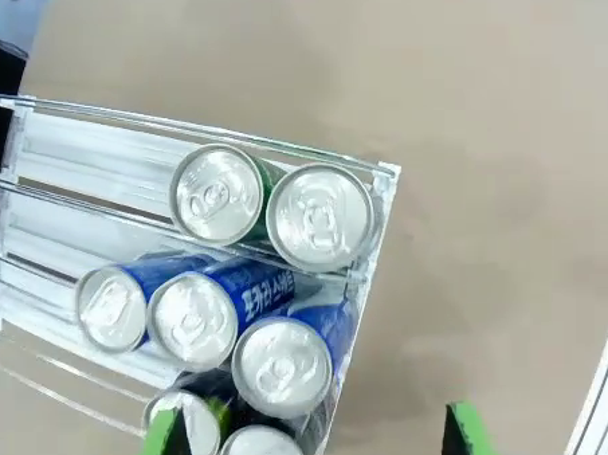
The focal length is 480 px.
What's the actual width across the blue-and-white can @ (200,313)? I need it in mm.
I'd say 41mm.
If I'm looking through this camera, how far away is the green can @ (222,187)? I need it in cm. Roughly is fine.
Estimated at 24cm.
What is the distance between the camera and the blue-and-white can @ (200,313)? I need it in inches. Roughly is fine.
Close to 10in.
